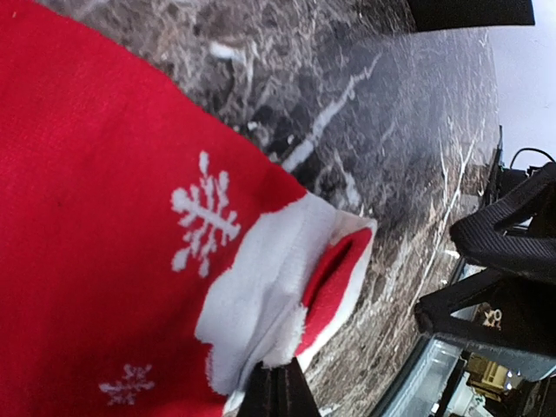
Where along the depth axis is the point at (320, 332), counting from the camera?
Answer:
Depth: 92 millimetres.
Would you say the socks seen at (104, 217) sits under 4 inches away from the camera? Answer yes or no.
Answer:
Yes.
